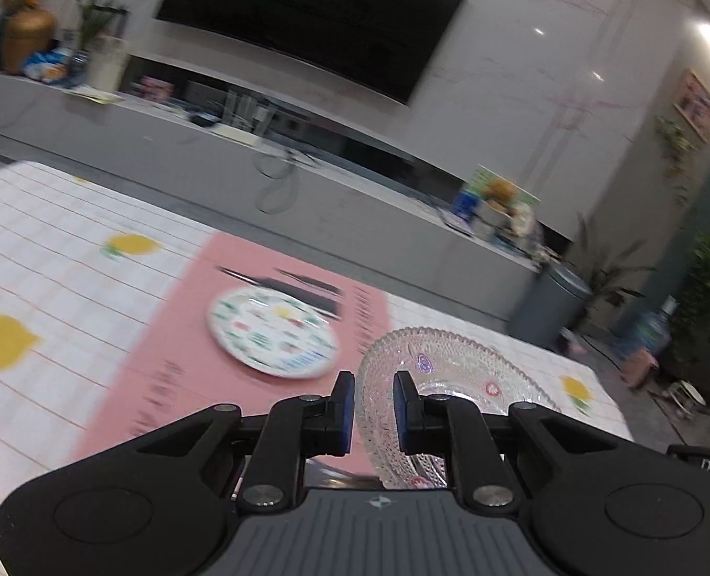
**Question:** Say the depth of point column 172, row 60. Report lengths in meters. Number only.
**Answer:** 1.37

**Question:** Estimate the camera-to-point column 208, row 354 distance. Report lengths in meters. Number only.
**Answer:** 0.36

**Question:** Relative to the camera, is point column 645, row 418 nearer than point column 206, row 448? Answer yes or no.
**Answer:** no

